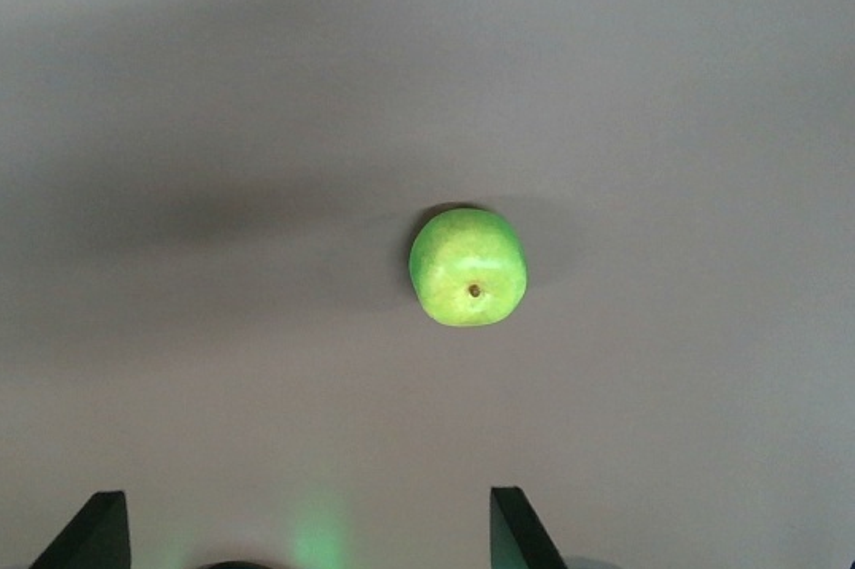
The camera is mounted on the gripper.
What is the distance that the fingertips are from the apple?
My estimate: 26.7 cm.
